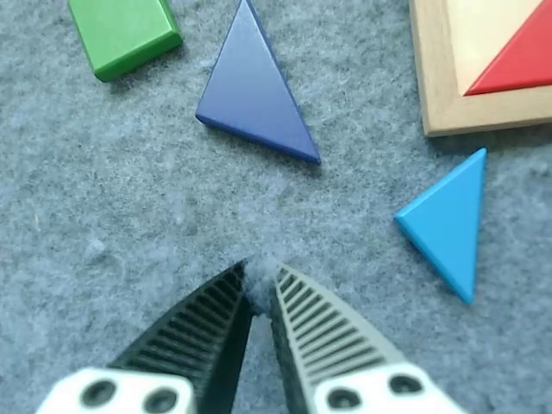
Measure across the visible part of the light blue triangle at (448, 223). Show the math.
Physical size: about 2.4 cm
Edge pixels: (394, 218), (478, 226)
Size in the image = sqrt((478 - 394)^2 + (226 - 218)^2) = 84 px
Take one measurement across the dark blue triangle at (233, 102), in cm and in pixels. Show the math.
Physical size: about 3.2 cm
Edge pixels: (199, 118), (285, 79)
Size in the image = sqrt((285 - 199)^2 + (118 - 79)^2) = 94 px
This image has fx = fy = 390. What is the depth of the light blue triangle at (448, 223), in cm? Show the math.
Depth = focal length * physical size / size in the image = 390 * 2.4 / 84 = 11.1 cm
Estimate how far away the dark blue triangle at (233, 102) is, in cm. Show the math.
Depth = focal length * physical size / size in the image = 390 * 3.2 / 94 = 13.3 cm
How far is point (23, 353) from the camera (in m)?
0.15
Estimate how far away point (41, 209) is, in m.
0.15
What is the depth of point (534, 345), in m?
0.12
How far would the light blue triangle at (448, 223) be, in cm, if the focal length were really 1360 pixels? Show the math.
Depth = focal length * physical size / size in the image = 1360 * 2.4 / 84 = 38.9 cm
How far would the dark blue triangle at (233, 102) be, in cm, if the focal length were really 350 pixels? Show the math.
Depth = focal length * physical size / size in the image = 350 * 3.2 / 94 = 11.9 cm
